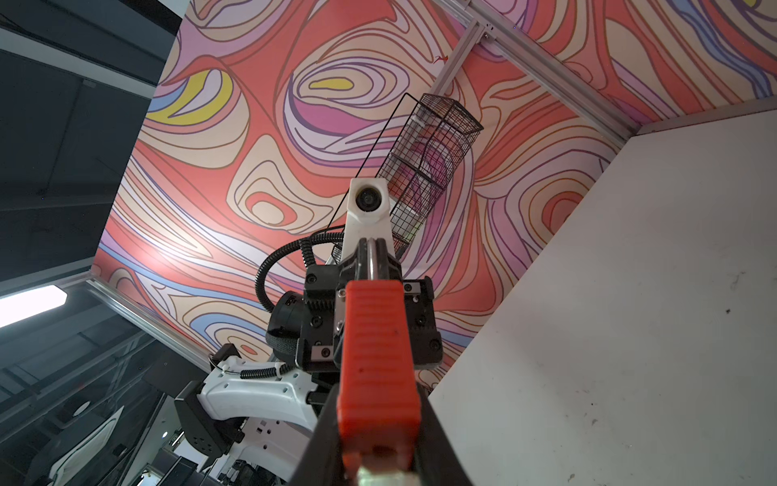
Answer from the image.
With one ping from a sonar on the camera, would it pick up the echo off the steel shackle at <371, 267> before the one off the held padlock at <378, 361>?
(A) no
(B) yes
(A) no
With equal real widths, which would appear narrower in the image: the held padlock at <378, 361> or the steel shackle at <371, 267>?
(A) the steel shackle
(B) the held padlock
(A) the steel shackle
